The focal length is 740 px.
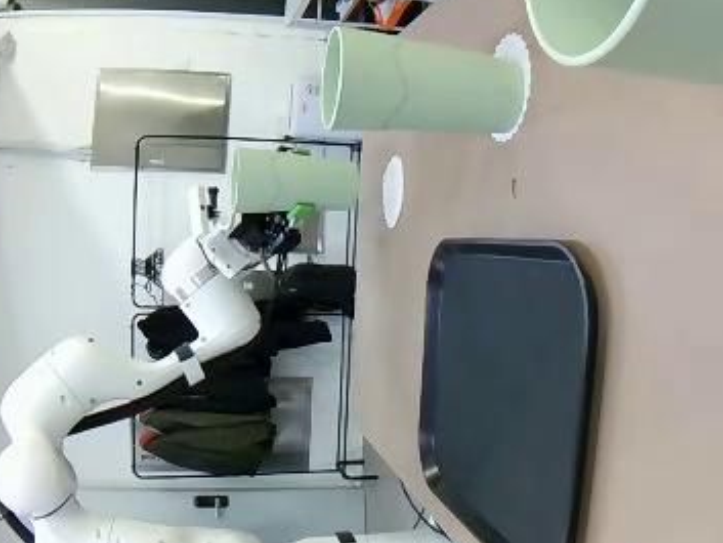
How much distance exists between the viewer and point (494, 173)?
664 mm

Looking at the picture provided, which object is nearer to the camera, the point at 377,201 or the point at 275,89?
the point at 377,201

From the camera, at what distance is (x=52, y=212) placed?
4064 mm

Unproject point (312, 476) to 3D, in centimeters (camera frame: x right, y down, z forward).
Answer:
(-30.7, 126.0, 445.7)

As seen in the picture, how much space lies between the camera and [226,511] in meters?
4.329

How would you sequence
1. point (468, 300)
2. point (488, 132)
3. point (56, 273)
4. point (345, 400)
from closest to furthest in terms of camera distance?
point (488, 132), point (468, 300), point (56, 273), point (345, 400)

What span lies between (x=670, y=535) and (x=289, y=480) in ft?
13.887

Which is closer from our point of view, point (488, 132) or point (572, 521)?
point (572, 521)

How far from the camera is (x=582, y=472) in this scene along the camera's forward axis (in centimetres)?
47.8

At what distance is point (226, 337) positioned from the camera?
1111mm

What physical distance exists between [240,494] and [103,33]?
9.529ft

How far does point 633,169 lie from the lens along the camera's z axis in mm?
445

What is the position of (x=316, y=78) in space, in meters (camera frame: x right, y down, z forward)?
(-0.271, -1.173, 4.412)

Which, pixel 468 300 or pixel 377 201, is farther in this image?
pixel 377 201

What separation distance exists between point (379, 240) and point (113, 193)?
3.442 meters

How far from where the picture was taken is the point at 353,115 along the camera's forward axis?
1.922 ft

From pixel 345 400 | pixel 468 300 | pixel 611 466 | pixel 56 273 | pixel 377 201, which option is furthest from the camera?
pixel 345 400

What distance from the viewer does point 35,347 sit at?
4072mm

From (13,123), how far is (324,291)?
2101 mm

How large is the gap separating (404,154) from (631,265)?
0.541m

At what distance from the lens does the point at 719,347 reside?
357mm

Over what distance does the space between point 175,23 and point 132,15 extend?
0.869ft

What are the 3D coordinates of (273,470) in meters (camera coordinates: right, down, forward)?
(-0.547, 1.217, 4.439)
